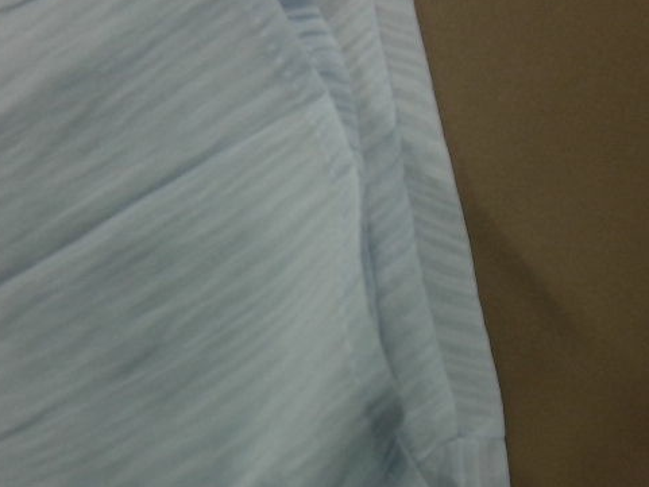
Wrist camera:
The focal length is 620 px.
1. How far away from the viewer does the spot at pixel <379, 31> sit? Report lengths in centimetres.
15.3
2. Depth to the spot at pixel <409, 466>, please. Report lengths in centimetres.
13.9
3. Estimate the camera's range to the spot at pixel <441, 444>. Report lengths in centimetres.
14.1
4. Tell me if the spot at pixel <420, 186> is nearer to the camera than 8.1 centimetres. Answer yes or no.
no
